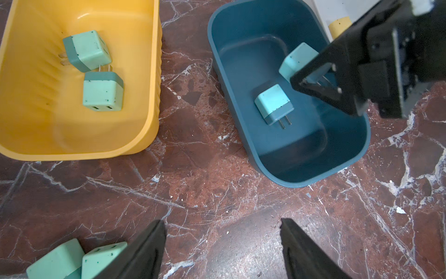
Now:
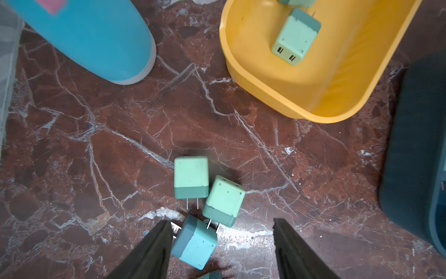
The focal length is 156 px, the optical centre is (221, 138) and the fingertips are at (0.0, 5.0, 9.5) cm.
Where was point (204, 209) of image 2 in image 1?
out of view
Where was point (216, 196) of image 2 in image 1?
[87, 275]
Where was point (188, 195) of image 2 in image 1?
out of view
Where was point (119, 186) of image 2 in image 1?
out of view
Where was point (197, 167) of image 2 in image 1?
[53, 261]
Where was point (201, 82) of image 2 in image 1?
[41, 174]
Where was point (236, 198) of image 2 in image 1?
[107, 262]
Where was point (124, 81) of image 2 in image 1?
out of view
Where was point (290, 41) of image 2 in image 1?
[94, 99]
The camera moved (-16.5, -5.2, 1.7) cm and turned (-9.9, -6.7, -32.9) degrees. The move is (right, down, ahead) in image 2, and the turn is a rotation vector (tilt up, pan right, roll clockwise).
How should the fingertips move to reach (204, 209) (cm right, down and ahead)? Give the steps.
In image 1: out of view, so can't triangulate
Estimated depth: about 18.8 cm
Right of the camera: about -2.0 cm
Down from the camera: about 8.0 cm
Offset = (right, down, depth) - fingertips = (-2.0, 8.0, 18.8) - (0.0, 5.0, 9.5) = (-2.0, 3.0, 9.3) cm
Between the fingers? no
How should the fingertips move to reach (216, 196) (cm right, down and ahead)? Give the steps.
In image 1: (87, 275)
Lens distortion: small
With the camera's turn undone = (87, 275) rotated by (9.9, 6.7, 32.9) degrees = (88, 154)
Shift in x = 88 - 216 = -128 px
Pixels from centre = 88 - 221 = -133 px
Depth = (focal length * move right - pixels from centre * move ahead) / shift = (156 * (-16.5) - (-133) * 1.7) / (-128) = (-2574 - (-226.1)) / (-128) = -2347.9 / (-128) = 18.3 cm
Right of the camera: about -0.6 cm
Down from the camera: about 6.4 cm
Offset = (right, down, depth) - fingertips = (-0.6, 6.4, 18.3) - (0.0, 5.0, 9.5) = (-0.6, 1.4, 8.8) cm
Between the fingers? no
